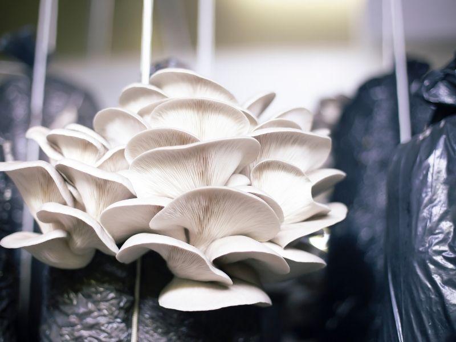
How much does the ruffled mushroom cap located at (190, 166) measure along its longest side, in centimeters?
9.2 cm
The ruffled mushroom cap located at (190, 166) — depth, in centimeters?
33.4 cm
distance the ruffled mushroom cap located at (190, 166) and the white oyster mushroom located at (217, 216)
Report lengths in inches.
1.6 in
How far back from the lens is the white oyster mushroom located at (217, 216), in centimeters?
33.8 cm
